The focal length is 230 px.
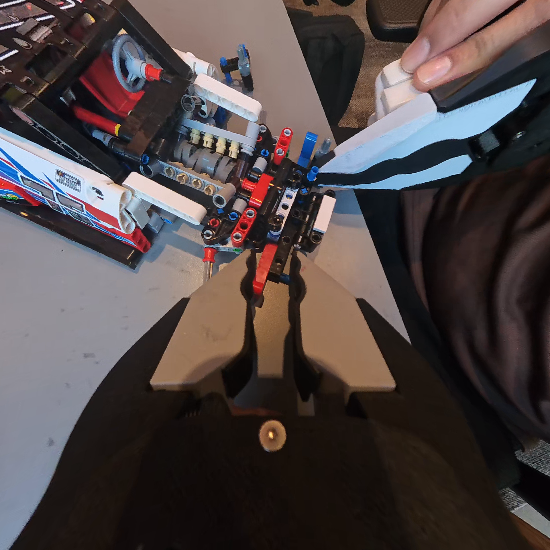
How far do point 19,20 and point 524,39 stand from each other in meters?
0.20

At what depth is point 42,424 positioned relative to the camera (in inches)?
4.65

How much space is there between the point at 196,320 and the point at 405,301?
0.773 ft

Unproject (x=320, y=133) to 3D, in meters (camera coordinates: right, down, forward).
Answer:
(0.037, -0.116, 0.189)

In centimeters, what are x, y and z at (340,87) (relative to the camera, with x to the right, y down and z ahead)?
(20.0, -56.9, 70.0)

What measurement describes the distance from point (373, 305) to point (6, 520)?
0.22m

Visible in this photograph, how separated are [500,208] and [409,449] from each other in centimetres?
23.8

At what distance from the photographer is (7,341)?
0.12 metres

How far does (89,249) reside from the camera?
14.3 centimetres

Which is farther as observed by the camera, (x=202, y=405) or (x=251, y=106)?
(x=251, y=106)

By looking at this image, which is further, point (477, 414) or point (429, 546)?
point (477, 414)

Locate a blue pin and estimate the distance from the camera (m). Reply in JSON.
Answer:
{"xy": [312, 172], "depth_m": 0.142}

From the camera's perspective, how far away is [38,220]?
0.442 feet

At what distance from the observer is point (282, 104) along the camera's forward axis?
190 mm

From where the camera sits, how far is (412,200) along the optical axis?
10.57 inches

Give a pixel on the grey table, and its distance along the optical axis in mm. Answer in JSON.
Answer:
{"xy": [74, 326], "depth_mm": 131}

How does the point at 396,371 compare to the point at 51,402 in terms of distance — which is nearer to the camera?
the point at 396,371

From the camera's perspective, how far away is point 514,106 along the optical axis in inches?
4.44

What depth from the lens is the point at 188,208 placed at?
10.8 centimetres

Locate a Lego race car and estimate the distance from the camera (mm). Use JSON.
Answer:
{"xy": [184, 166], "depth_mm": 132}
